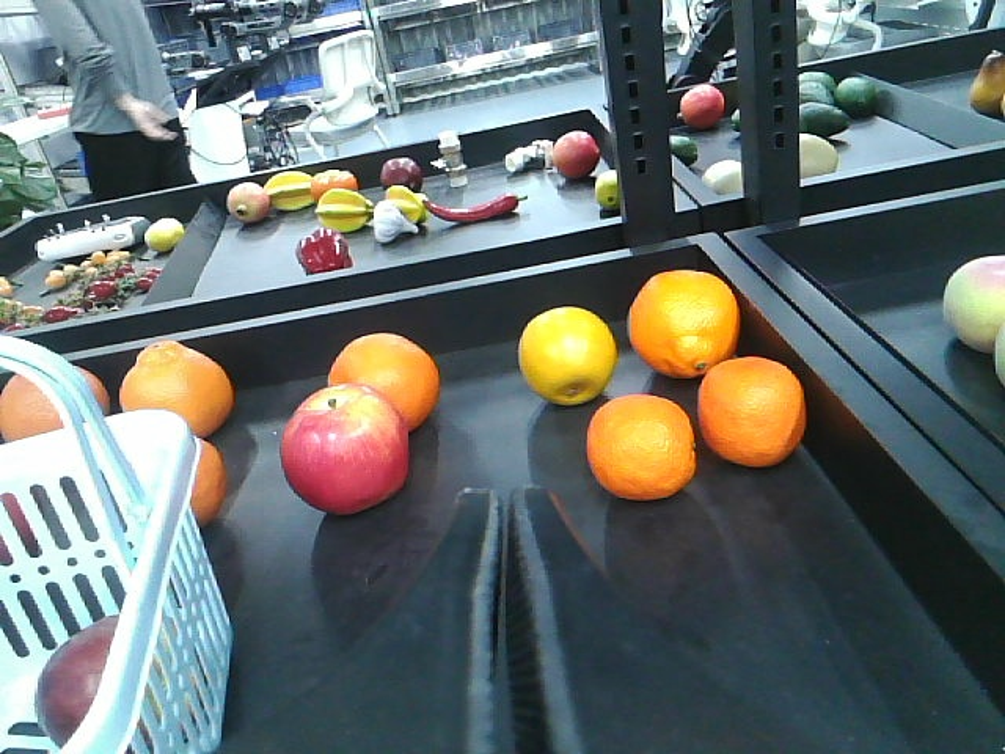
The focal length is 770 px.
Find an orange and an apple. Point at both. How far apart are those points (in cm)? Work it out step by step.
Orange: pixel (639, 435), depth ≈ 51.5 cm
Apple: pixel (343, 448), depth ≈ 55.5 cm
Offset in the image plane ≈ 20.6 cm
Depth offset = 55.5 - 51.5 = 4.0 cm
Total distance = sqrt(offset in the image plane^2 + depth offset^2) = sqrt(20.6^2 + 4.0^2) = 21.0 cm
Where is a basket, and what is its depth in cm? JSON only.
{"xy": [71, 522], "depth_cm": 46.3}
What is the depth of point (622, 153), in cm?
78.5
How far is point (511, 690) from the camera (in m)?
0.11
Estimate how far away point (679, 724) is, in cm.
6.1
